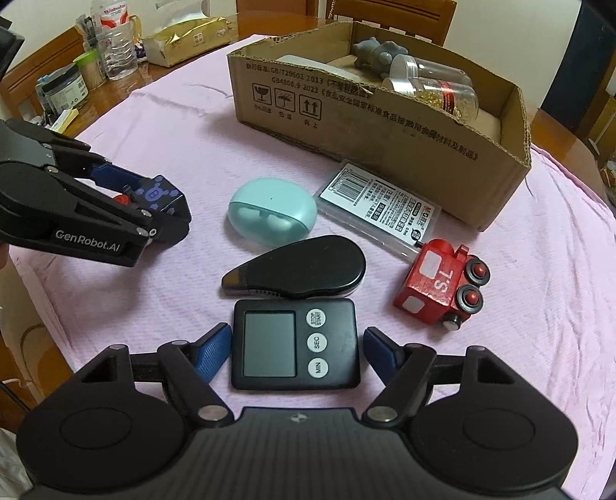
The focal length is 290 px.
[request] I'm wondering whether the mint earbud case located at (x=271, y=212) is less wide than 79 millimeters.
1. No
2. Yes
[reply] 2
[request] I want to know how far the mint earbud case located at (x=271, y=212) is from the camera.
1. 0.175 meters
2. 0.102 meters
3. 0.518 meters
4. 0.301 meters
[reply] 1
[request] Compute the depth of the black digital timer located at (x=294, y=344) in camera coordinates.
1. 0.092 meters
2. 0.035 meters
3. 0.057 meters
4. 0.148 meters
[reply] 4
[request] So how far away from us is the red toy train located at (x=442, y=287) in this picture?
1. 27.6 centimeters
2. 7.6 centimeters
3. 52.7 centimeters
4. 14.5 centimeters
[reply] 4
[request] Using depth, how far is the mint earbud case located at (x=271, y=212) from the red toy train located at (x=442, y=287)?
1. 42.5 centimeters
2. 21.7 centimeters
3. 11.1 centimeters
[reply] 3
